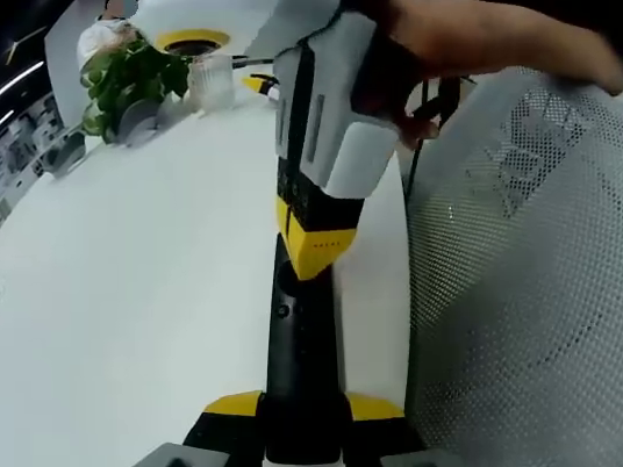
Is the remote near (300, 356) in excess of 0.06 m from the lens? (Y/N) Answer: Y
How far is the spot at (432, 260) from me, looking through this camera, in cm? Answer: Its depth is about 16.9 cm.
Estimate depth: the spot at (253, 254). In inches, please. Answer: 7.1 in.
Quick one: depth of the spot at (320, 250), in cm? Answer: Looks like 11.9 cm.
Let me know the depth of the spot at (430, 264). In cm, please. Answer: Roughly 17.0 cm.
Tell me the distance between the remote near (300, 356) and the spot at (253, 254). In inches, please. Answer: It comes to 3.7 in.
